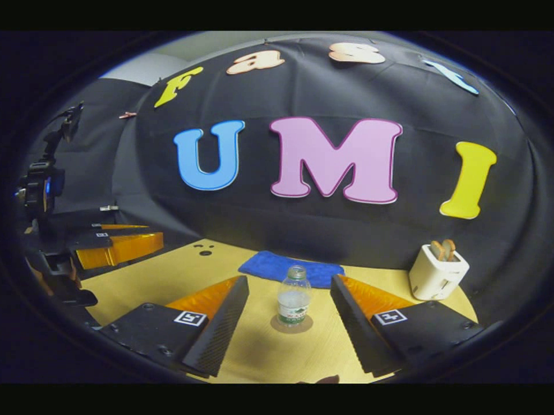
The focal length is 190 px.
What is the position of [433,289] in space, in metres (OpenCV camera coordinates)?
(0.483, 0.270, 0.378)

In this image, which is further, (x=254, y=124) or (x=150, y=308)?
(x=254, y=124)

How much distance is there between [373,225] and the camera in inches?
23.24

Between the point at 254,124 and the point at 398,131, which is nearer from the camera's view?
the point at 398,131

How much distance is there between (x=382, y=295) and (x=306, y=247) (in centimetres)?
61.1

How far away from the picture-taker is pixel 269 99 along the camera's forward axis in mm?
608

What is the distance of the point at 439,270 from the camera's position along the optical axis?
37.0cm

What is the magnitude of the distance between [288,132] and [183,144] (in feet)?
1.59

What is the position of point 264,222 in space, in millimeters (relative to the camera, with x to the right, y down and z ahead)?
(-49, 62, 724)

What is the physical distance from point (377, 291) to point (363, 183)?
53.2 centimetres

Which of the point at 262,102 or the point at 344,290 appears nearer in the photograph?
the point at 344,290

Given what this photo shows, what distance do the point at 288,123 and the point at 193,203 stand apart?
1.792 ft

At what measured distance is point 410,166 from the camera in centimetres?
49.9

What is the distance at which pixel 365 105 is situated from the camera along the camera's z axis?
50.3cm

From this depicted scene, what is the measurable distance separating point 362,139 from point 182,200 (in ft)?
2.54

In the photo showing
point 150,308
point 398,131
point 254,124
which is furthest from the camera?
point 254,124

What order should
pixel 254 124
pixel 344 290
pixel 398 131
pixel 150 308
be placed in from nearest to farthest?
pixel 150 308 < pixel 344 290 < pixel 398 131 < pixel 254 124

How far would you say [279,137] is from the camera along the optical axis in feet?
2.05

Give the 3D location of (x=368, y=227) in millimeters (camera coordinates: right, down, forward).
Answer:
(315, 74, 598)

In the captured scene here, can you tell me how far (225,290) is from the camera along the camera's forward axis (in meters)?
0.12

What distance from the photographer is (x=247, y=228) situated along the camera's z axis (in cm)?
75.6

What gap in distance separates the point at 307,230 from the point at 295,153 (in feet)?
1.02

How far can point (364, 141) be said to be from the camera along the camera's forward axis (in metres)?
0.53
